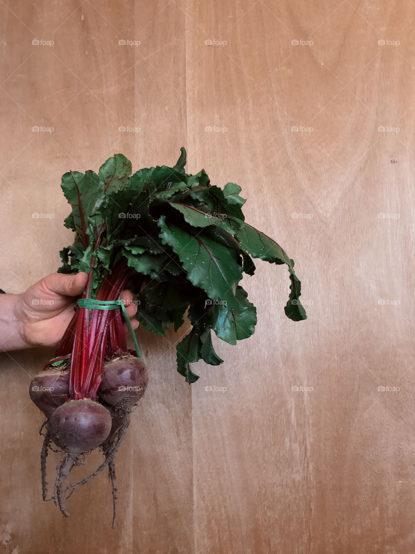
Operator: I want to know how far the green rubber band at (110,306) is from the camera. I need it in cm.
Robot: Looks like 81.6 centimetres.
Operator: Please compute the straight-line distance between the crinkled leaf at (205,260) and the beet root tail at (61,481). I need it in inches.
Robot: Best guess: 12.6 inches.
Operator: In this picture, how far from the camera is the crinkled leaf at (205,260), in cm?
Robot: 76.2 centimetres, roughly.
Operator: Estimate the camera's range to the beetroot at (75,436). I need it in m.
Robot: I'd say 0.742 metres.
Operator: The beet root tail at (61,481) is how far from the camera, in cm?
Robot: That's 77.9 centimetres.
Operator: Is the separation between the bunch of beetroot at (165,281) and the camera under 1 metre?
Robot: yep
